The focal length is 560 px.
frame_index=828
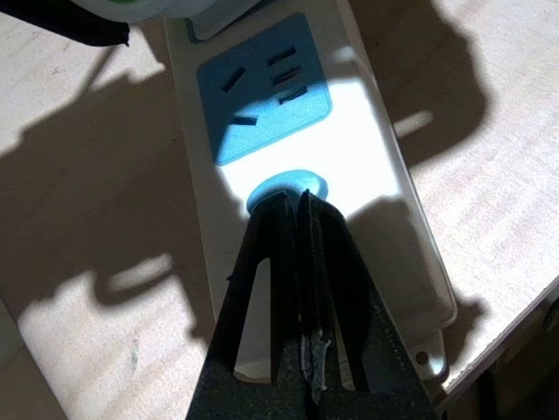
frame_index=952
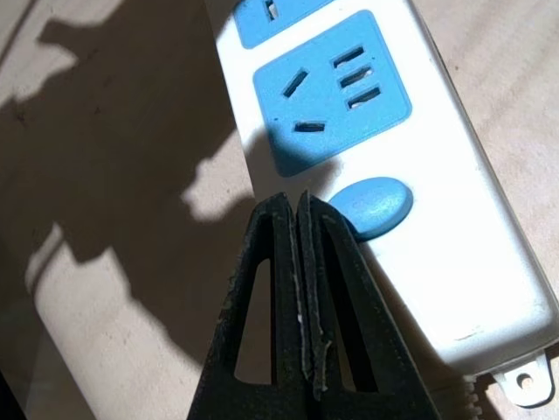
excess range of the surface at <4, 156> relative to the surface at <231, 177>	2.6 inches
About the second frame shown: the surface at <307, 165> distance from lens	5.5 inches
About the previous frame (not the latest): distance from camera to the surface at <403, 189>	5.0 inches
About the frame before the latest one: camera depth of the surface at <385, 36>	7.3 inches
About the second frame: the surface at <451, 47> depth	5.7 inches
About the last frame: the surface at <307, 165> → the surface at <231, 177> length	1.4 inches
